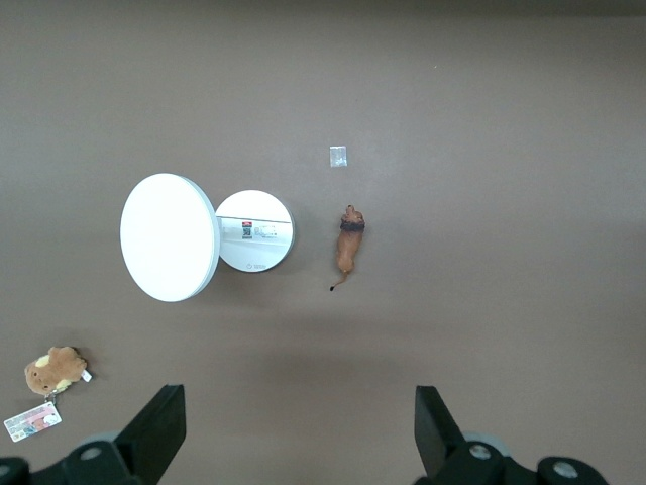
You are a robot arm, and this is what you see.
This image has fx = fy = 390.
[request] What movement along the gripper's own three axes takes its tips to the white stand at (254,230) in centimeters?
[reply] 9.3 left, 5.0 up and 40.8 forward
